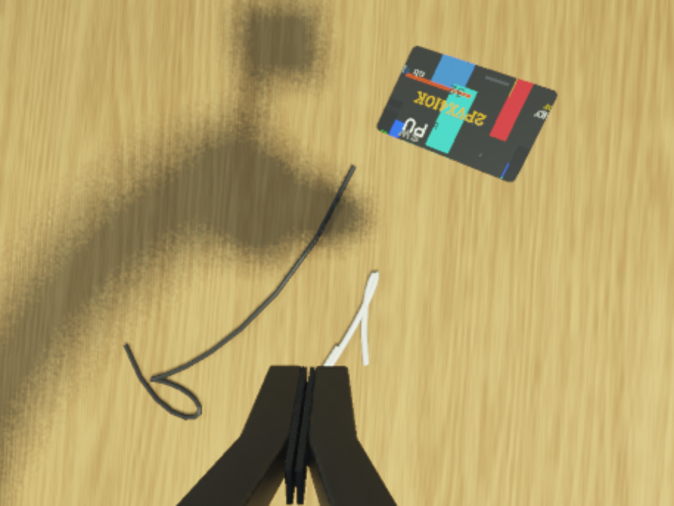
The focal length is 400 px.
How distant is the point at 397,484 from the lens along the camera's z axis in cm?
22.5

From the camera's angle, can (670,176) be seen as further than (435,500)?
No

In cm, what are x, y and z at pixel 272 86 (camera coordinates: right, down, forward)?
(-4.2, -10.9, 26.0)

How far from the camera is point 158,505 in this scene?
10.55 inches

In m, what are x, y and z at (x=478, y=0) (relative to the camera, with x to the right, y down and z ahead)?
(0.081, -0.144, 0.226)

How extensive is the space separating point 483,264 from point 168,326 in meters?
0.21

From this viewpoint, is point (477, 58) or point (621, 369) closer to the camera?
point (621, 369)

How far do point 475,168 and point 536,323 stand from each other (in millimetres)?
91

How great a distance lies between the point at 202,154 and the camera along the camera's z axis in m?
0.27

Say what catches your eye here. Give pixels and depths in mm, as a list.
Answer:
- card (466, 112): 224 mm

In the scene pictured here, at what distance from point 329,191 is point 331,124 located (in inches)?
1.64

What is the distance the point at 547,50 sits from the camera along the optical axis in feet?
0.70

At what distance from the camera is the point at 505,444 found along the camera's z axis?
0.21 metres

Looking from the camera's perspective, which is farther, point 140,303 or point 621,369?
point 140,303

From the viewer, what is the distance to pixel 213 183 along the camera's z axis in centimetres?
26.9

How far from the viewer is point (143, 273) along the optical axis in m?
0.28

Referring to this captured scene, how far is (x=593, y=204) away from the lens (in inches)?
8.04

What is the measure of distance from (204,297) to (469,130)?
19.6 cm
